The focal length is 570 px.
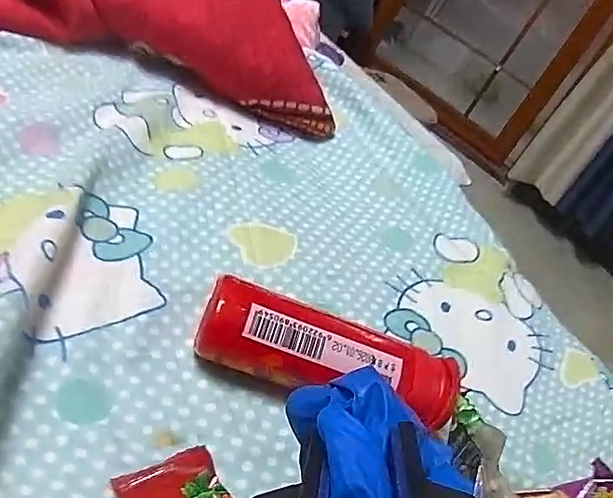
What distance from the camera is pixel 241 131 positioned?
0.337 meters

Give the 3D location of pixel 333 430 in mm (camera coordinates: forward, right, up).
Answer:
(109, 5, -36)

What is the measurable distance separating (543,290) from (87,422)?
1.723 m

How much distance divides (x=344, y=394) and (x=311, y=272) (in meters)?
0.140

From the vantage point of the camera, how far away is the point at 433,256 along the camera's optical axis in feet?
1.029

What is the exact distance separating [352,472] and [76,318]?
0.402ft

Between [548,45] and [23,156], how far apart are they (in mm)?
2330

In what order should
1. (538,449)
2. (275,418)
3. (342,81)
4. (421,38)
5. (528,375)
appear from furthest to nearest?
(421,38) > (342,81) > (528,375) > (538,449) > (275,418)

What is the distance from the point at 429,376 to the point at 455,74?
2.407 metres

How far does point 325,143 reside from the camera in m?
0.365

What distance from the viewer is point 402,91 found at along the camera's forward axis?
1674mm

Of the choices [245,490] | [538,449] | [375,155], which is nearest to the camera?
[245,490]

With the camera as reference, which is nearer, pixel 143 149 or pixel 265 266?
pixel 265 266

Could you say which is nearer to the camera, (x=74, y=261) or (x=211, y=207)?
(x=74, y=261)

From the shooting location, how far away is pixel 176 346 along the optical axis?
0.197m

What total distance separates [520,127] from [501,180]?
0.821 feet

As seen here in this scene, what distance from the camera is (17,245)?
18.5 centimetres

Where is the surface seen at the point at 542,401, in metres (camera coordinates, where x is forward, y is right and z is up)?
(0.265, 0.119, -0.076)

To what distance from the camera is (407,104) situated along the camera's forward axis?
1604 mm

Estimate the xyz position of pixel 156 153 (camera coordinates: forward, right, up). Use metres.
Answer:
(0.279, -0.075, 0.049)

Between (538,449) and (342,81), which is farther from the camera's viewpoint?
(342,81)

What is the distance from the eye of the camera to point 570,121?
6.193 ft

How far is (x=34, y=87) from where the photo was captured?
276 mm
